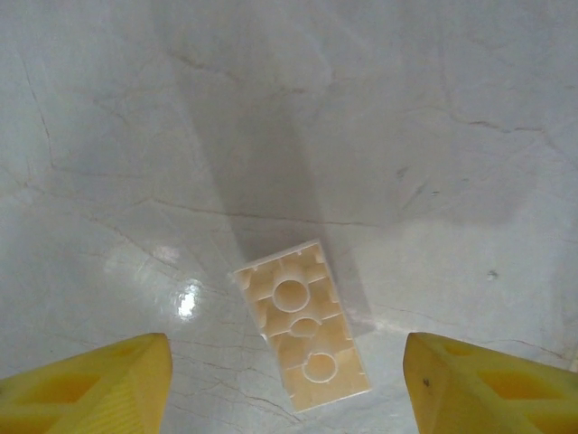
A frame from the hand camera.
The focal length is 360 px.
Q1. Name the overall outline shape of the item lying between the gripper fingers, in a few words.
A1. A rectangle

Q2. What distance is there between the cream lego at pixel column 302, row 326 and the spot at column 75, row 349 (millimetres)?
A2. roughly 103mm

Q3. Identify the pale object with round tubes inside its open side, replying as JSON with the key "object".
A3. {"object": "toy building brick"}

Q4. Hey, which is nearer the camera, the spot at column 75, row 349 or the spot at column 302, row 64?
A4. the spot at column 302, row 64

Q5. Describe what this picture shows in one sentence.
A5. A cream plastic toy brick lies with its hollow side up on a shiny grey marbled surface, between two yellow gripper fingers.

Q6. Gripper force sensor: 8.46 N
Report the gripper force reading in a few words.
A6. 8.46 N

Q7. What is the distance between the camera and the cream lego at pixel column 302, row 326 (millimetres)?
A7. roughly 131mm

